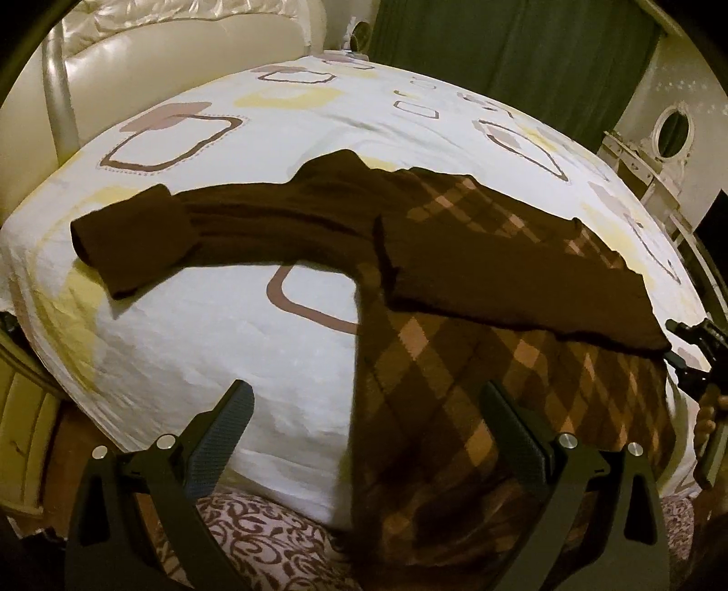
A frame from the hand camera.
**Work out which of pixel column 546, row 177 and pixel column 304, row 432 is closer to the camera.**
Pixel column 304, row 432

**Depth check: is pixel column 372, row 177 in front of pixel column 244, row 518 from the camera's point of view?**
No

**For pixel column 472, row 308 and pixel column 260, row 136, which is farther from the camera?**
Pixel column 260, row 136

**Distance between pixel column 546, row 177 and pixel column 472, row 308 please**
18.4 inches

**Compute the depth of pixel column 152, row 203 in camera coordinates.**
6.8 inches

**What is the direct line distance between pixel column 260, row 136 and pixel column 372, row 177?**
8.8 inches

